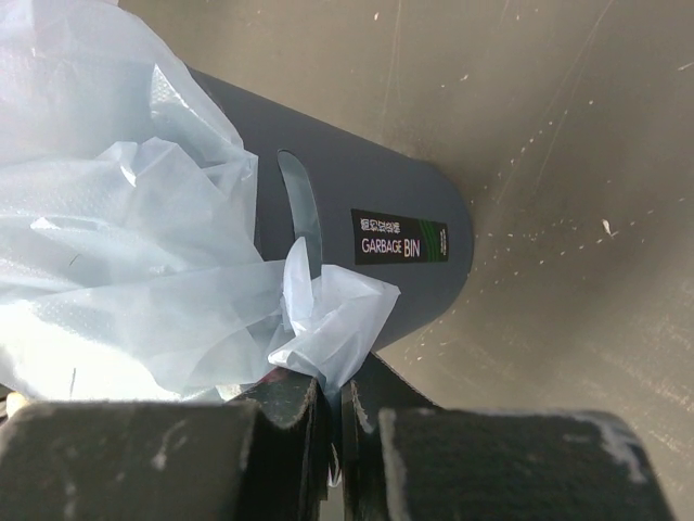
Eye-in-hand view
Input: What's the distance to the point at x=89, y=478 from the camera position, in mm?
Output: Around 30 millimeters.
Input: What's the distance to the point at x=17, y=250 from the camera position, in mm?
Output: Around 119 millimeters.
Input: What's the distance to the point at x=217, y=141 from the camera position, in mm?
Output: Around 148 millimeters.
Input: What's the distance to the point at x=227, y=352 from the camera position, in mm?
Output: Around 130 millimeters.
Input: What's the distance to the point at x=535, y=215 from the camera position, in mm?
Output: Around 320 millimeters.
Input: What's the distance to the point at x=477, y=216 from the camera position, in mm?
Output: Around 347 millimeters.
